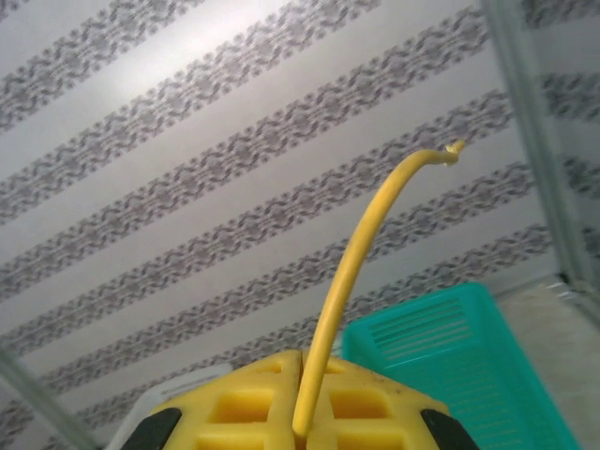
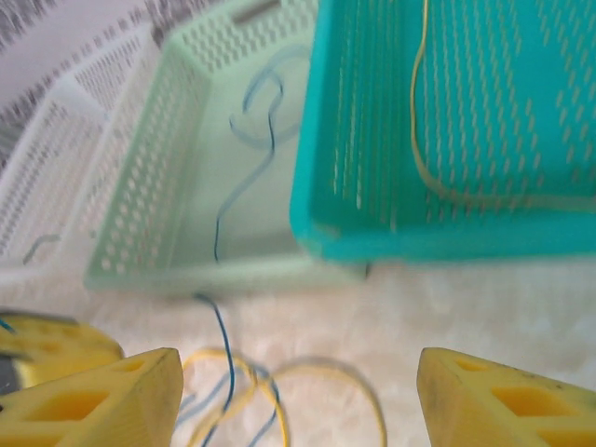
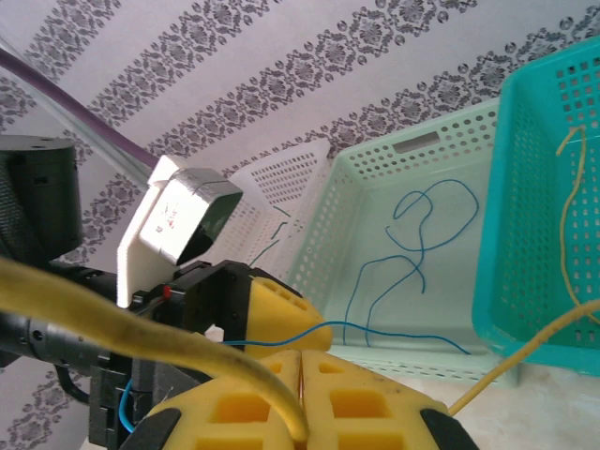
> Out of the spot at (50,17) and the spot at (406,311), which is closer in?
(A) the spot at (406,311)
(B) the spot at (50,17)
A
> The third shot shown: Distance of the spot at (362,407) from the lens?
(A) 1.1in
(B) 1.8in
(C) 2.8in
C
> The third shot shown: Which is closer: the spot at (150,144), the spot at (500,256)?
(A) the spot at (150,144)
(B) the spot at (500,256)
B
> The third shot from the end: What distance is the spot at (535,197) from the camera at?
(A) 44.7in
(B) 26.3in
B
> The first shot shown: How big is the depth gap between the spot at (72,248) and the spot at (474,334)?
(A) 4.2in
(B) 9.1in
A
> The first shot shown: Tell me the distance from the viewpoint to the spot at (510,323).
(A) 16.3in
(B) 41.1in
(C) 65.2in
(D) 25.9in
D
